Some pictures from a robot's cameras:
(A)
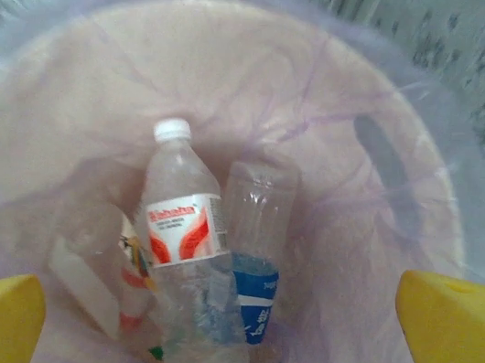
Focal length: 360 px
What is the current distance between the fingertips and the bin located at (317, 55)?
175 mm
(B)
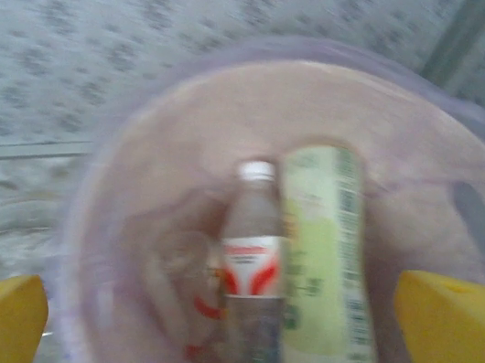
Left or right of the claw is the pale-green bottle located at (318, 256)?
Right
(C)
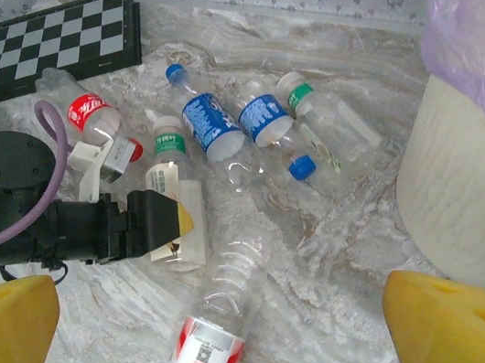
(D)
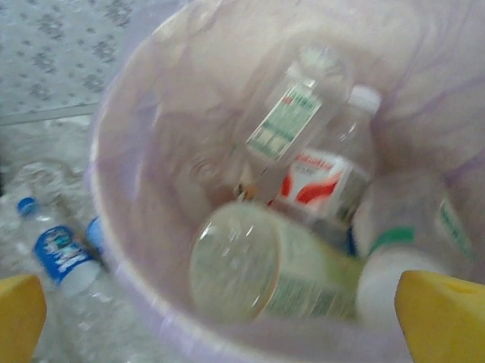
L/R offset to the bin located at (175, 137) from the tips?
Left: 34 mm
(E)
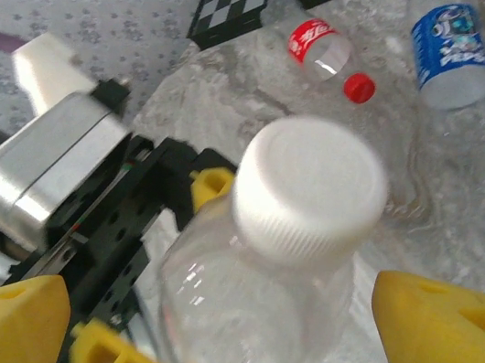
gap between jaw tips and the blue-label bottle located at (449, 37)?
324 mm
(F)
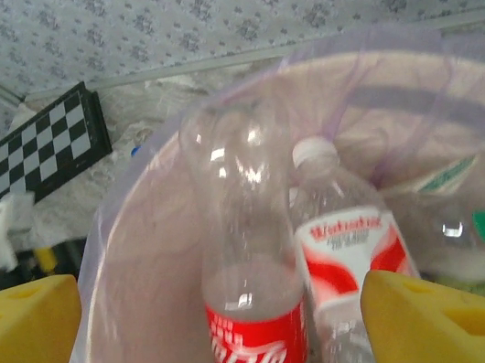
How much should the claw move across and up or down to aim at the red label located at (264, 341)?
Right: 25 mm / down: 104 mm
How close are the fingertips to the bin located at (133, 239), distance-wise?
143 mm
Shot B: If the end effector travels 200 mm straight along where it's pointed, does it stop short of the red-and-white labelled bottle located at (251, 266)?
No
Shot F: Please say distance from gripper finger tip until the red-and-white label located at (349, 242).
127 mm
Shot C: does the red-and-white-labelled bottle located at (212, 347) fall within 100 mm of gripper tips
No
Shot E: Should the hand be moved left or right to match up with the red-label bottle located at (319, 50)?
Right
